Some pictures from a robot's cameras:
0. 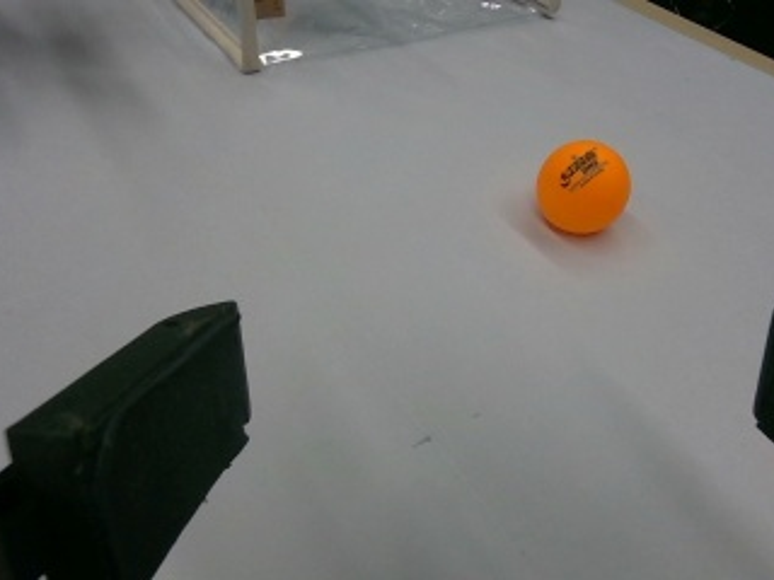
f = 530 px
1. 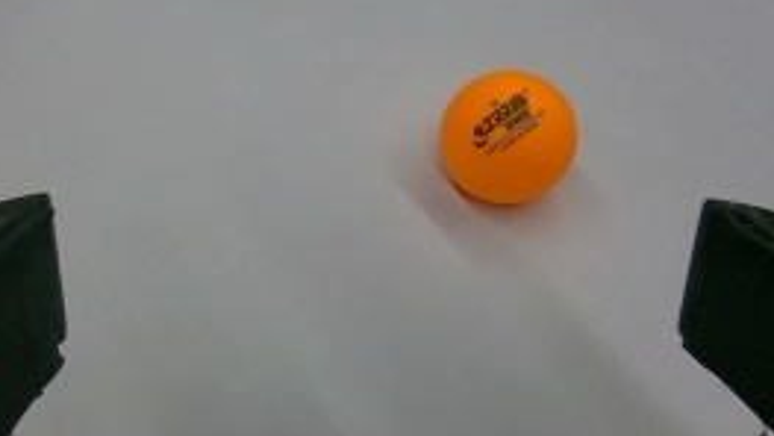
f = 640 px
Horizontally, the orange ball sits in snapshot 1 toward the right.
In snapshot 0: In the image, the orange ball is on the right.
